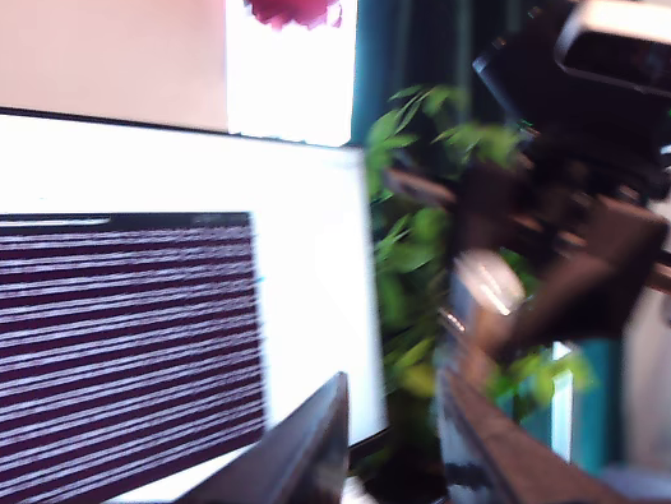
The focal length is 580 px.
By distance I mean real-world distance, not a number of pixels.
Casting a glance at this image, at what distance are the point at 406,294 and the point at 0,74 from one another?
0.501 m

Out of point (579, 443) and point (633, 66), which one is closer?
point (633, 66)

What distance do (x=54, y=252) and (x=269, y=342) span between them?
0.632ft

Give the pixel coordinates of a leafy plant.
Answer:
[415, 268]

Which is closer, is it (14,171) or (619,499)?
(619,499)

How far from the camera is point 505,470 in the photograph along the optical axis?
0.084m

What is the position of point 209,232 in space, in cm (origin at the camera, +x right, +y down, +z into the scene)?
(-10.3, -1.6, 48.7)

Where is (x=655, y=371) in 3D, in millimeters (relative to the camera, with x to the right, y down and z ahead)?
(1368, 515, 2381)

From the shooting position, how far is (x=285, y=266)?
540 mm

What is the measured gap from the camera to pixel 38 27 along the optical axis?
22.81 inches

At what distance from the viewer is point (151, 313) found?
1.468 ft

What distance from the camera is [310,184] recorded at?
571mm

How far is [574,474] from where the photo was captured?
0.082 m

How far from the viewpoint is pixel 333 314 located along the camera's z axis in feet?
1.913

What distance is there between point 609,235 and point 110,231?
0.343 metres

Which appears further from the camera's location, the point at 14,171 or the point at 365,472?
the point at 365,472

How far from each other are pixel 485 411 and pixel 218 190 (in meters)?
0.420

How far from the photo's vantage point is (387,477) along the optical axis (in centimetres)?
74.4
